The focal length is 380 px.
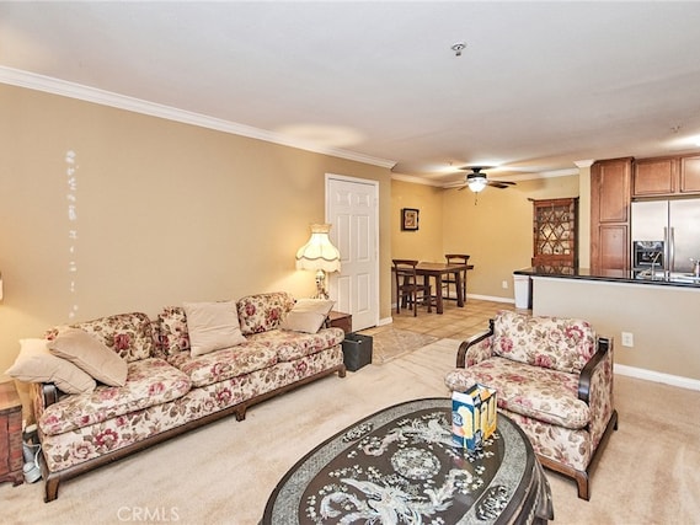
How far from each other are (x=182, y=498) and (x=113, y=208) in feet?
7.41

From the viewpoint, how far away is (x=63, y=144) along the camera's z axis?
289 centimetres

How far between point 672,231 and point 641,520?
4532 millimetres

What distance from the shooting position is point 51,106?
283cm

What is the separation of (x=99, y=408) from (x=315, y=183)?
3.27 m

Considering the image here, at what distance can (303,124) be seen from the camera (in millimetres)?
3841

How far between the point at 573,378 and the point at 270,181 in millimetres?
3381

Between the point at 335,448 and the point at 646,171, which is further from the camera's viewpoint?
the point at 646,171

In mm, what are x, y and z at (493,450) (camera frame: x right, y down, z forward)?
(614, 803, 1625)

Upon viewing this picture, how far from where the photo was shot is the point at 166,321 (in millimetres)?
3215

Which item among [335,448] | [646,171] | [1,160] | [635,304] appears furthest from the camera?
[646,171]

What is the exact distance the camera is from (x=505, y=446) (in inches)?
65.0

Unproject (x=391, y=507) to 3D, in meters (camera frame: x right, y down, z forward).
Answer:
(0.14, 0.83, 1.30)

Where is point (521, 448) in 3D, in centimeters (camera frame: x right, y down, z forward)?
(74, 80, 164)

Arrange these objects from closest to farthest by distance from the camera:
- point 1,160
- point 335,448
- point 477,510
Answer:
1. point 477,510
2. point 335,448
3. point 1,160

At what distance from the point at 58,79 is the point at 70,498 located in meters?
2.74

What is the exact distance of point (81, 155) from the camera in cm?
297

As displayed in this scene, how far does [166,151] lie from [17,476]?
99.9 inches

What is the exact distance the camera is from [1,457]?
2.17 m

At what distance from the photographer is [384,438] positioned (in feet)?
5.72

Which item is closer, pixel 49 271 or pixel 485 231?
pixel 49 271

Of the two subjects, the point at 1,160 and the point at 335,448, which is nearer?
the point at 335,448

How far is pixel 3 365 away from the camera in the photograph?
2.66m
